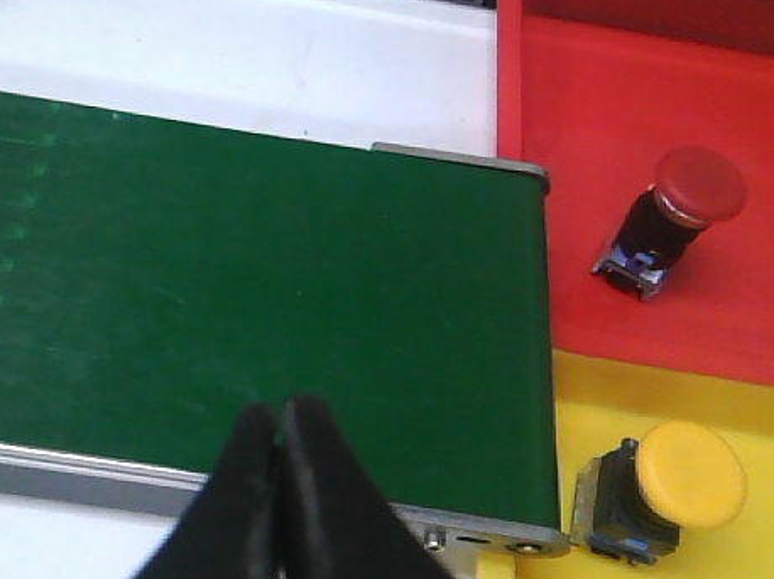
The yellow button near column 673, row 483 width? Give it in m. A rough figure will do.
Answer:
0.04 m
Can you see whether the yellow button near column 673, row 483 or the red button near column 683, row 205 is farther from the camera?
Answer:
the red button
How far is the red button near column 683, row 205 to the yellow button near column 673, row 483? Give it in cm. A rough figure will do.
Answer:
12 cm
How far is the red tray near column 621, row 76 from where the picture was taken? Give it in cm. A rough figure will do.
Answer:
49 cm
